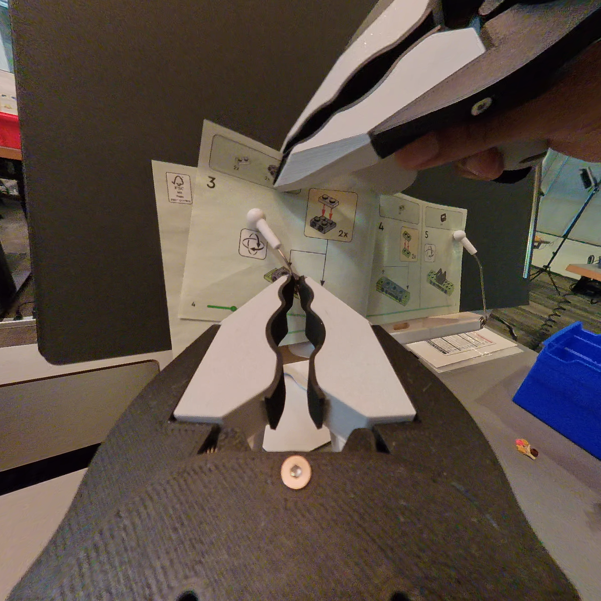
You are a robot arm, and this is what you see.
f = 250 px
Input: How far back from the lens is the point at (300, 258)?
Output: about 0.157 meters
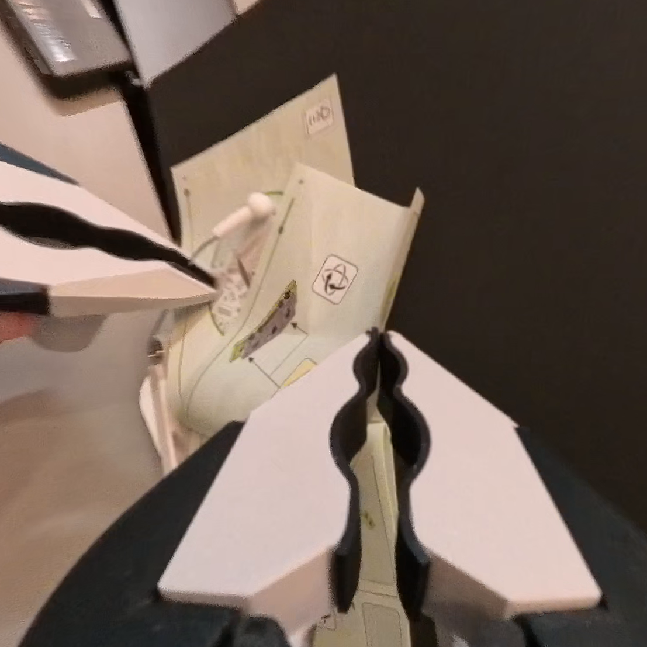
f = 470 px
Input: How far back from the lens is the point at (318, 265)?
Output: about 0.178 meters
